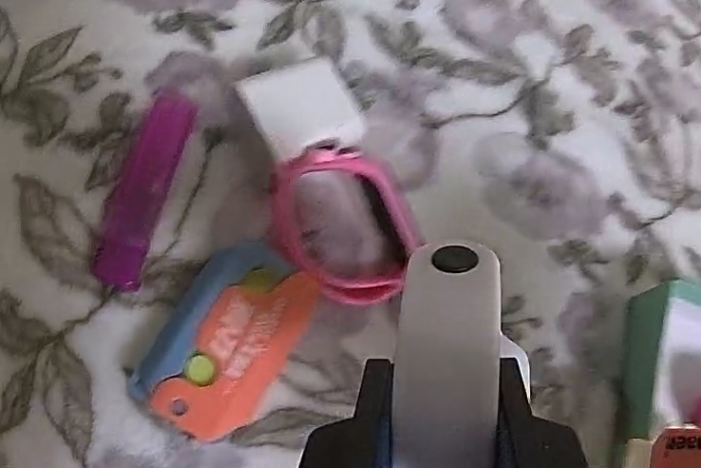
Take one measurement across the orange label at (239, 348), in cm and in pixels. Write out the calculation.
Physical span ≈ 3.1 cm
Edge pixels: (201, 322), (277, 375)
Span in the image = √((277 − 201)² + (375 − 322)²) = 93 px
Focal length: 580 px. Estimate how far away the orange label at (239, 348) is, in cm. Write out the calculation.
Depth = focal length × physical span ÷ span in the image = 580 × 3.1 ÷ 93 = 19.3 cm
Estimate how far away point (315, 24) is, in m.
0.262
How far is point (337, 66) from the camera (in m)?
0.260
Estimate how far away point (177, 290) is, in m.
0.197
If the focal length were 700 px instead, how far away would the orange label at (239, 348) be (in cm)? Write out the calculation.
Depth = focal length × physical span ÷ span in the image = 700 × 3.1 ÷ 93 = 23.3 cm
